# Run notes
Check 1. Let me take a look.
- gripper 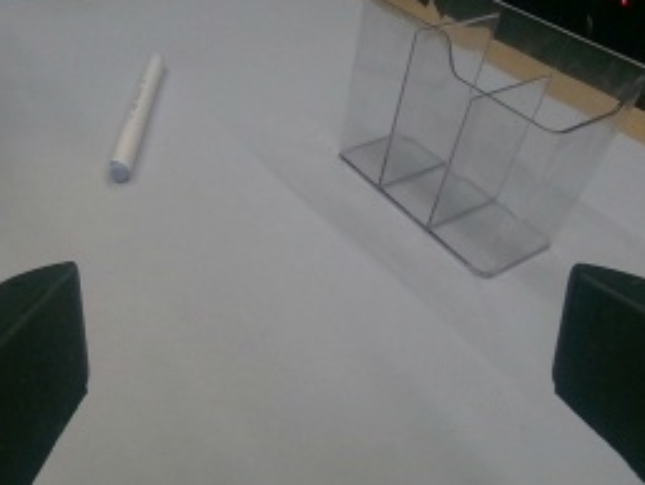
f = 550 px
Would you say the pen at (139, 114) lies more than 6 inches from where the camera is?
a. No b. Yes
b
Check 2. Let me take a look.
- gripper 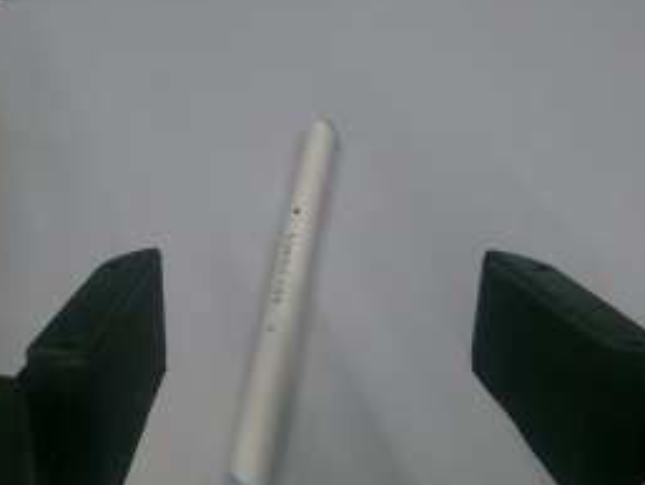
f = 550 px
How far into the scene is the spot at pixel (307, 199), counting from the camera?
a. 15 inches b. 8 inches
b
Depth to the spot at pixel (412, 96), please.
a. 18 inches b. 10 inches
b
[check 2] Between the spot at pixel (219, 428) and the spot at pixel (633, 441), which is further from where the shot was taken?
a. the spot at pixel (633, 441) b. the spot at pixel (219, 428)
b
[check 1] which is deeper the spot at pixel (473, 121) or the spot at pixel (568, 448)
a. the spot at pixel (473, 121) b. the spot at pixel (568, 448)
a
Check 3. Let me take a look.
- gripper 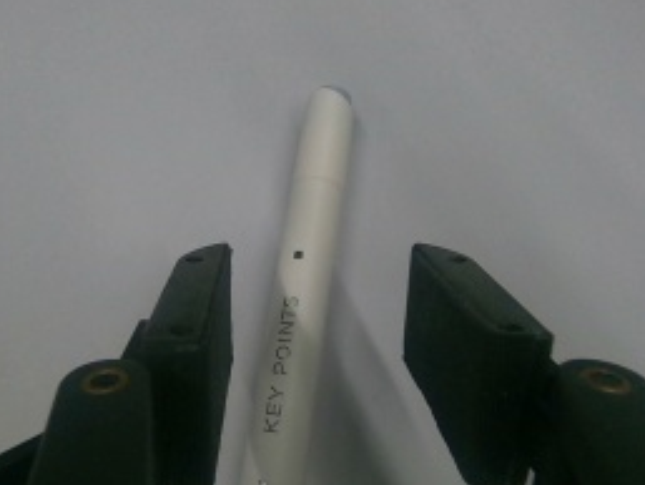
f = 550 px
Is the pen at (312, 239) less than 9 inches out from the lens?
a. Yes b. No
a
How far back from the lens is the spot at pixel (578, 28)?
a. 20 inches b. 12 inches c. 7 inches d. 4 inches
c
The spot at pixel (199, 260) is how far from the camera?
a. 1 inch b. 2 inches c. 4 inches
c
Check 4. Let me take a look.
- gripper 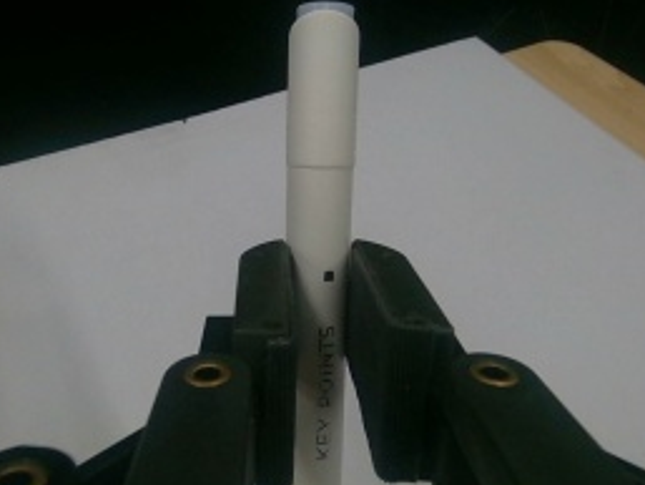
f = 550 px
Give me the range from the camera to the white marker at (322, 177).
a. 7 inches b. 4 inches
b
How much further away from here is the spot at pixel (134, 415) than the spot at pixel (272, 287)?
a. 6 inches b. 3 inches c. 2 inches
a
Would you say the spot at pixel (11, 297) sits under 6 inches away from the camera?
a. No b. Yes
a
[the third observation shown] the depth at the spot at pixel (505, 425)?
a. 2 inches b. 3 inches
b
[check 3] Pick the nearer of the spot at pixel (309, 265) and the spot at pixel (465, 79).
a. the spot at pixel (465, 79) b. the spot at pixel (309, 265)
b
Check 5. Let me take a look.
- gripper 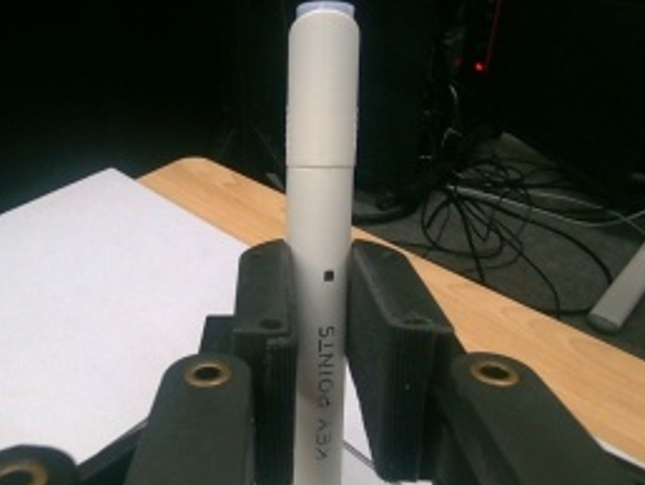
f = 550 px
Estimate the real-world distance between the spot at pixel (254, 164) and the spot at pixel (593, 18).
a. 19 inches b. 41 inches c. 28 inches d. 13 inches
b
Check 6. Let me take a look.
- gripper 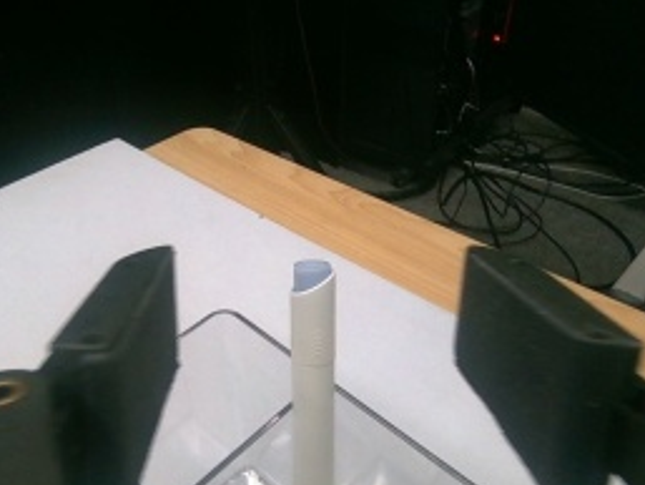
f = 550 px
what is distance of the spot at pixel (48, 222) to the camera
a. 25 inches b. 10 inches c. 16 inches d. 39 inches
c
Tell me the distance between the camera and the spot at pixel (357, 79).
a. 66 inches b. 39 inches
a
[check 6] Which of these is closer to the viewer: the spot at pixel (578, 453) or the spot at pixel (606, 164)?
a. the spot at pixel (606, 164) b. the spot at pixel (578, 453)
b
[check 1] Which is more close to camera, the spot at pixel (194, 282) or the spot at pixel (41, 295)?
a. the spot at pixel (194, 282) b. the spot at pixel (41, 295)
b
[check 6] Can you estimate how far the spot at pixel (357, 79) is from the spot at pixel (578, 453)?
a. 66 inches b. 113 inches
a
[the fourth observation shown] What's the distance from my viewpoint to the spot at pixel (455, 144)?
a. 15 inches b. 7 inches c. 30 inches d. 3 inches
a
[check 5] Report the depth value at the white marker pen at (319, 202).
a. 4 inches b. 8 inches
a
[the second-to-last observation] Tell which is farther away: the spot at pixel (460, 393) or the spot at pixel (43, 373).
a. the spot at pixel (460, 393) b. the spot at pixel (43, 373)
b
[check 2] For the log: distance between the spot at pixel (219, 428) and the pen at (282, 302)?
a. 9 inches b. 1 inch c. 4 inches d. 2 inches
d
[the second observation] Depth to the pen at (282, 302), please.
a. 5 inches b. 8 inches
b
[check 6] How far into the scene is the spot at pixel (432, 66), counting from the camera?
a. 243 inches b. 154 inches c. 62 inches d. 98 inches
c
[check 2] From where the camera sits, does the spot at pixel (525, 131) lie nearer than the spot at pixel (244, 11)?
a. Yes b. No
a
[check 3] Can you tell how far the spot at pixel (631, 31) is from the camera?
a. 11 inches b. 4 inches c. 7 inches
c
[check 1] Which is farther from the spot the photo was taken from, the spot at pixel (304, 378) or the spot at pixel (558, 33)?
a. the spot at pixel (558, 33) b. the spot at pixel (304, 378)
a
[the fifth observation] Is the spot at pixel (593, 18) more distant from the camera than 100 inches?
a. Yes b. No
b
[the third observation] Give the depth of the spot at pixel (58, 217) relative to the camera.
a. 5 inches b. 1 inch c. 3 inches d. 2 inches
a
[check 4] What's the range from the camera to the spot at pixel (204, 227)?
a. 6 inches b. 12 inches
b
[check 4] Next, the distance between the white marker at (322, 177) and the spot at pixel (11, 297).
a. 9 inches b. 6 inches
a
